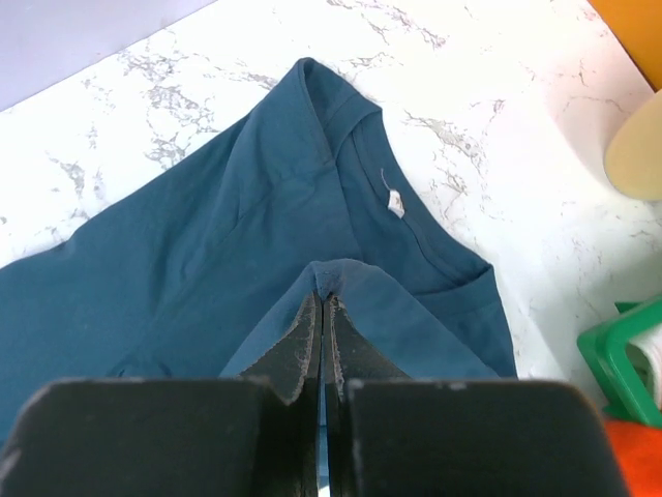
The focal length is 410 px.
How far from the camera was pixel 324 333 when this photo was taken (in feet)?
0.349

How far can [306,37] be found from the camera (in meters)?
0.340

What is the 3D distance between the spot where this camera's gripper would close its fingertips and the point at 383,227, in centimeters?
16.7

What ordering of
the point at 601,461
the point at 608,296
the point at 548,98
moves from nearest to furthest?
the point at 601,461, the point at 608,296, the point at 548,98

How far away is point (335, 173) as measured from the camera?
1.026 ft

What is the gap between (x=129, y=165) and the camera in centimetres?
33.2

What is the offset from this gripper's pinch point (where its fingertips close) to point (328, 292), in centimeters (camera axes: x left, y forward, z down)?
(-0.2, -0.2, -0.5)

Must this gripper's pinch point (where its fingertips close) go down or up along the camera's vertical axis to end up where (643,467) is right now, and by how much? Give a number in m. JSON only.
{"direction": "down", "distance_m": 0.102}

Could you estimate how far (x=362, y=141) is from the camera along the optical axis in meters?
0.319

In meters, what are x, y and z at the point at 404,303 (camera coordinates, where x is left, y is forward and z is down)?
(-0.042, 0.221, 0.030)

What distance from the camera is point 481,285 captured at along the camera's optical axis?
0.951 ft

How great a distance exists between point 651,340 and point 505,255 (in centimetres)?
10.2

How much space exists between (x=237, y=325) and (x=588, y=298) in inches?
10.42

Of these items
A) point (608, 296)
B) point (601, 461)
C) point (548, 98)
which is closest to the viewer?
point (601, 461)

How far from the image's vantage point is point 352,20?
1.116 ft

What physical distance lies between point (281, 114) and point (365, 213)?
0.316 ft

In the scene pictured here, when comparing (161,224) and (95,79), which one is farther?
(95,79)

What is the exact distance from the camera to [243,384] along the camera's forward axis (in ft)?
0.111

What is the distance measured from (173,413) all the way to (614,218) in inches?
14.27

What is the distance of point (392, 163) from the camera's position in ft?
1.039

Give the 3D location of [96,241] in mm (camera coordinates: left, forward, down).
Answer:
(176, 304, -6)

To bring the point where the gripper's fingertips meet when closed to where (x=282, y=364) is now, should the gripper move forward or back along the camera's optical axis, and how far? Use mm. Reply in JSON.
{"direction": "back", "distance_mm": 64}

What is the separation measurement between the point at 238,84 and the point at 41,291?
227 millimetres

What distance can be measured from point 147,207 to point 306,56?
0.179 metres

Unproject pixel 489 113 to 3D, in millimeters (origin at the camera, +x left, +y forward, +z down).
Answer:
(-130, 324, -109)

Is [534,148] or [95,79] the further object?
[95,79]

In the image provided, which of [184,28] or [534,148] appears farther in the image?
[184,28]
